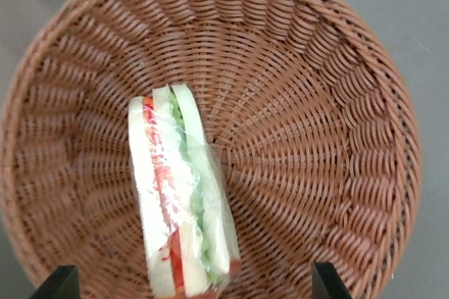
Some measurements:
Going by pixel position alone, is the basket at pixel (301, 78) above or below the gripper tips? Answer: above
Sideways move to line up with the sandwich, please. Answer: 1.2 cm to the left
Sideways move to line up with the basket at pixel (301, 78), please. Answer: 7.4 cm to the right
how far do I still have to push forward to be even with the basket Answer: ~15.4 cm
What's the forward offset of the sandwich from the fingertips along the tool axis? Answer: ~7.1 cm
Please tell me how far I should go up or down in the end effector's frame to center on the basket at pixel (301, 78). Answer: 6.3 cm up
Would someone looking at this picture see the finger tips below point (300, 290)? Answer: no
